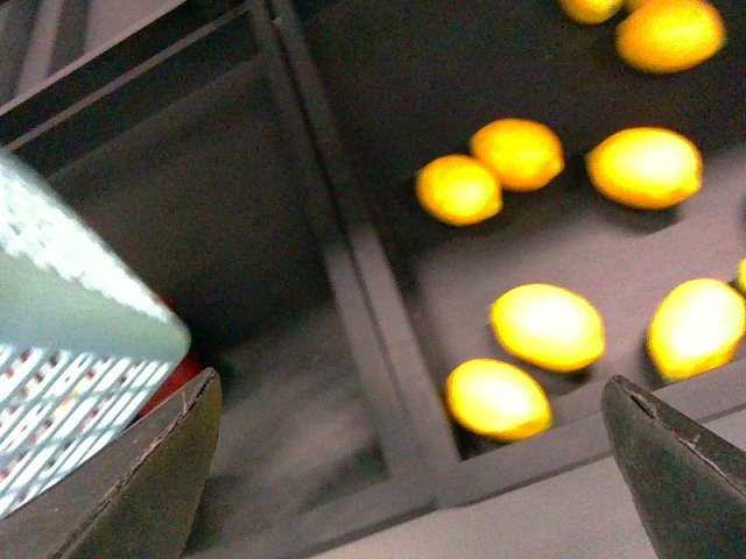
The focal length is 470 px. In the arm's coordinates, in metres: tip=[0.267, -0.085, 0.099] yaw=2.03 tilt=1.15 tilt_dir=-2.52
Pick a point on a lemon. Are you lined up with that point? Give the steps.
Lemon: pixel (493, 398)
Where the gripper would land if lowered straight down: (519, 534)
Error right in the image: about -0.001 m
Error up in the image: about 0.080 m
Image right, in the arm's axes = (cos(yaw), sin(yaw)) = (cos(2.03), sin(2.03)) = (-0.443, 0.896)
Image up, in the arm's axes = (-sin(yaw), cos(yaw)) = (-0.896, -0.443)
Move = error right * image right + error up * image up = -0.001 * (-0.443, 0.896) + 0.080 * (-0.896, -0.443) = (-0.071, -0.036) m
New position = tip + move = (0.267, -0.085) + (-0.071, -0.036) = (0.196, -0.121) m
Distance to move = sqrt((-0.071)^2 + (-0.036)^2) = 0.080 m
Lined up (within 0.02 m)? 0.080 >= 0.02, so no
